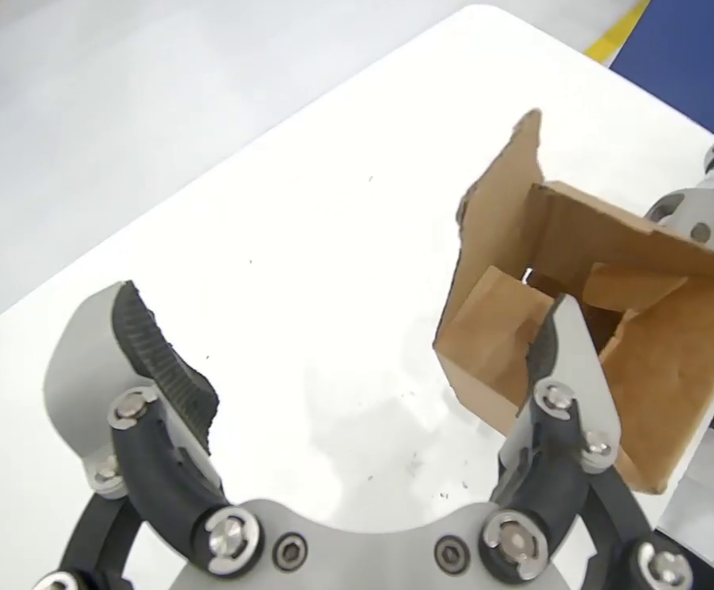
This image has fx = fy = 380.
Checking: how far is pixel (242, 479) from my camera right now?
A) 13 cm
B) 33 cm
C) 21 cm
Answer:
B
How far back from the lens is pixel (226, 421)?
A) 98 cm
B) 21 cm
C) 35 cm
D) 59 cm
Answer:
C
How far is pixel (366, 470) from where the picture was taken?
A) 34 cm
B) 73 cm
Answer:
A
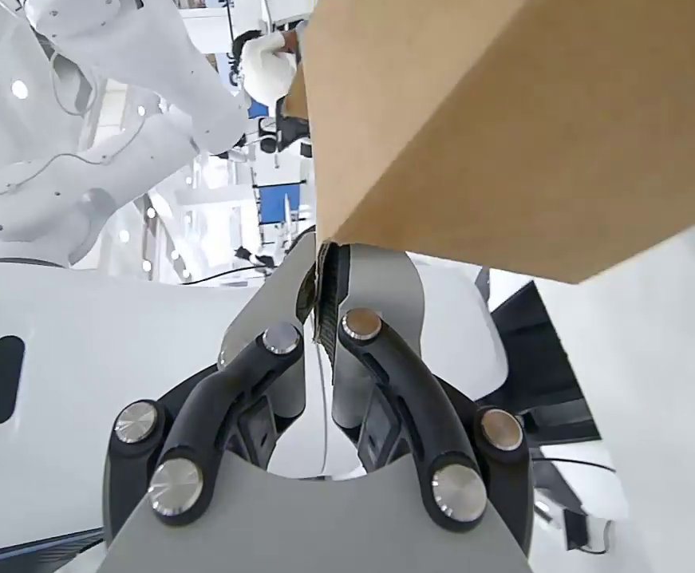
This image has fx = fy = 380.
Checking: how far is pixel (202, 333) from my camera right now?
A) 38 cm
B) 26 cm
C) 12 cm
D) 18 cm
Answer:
A
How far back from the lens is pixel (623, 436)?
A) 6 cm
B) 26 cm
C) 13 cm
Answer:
B
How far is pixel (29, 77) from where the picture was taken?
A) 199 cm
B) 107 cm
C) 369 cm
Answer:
C
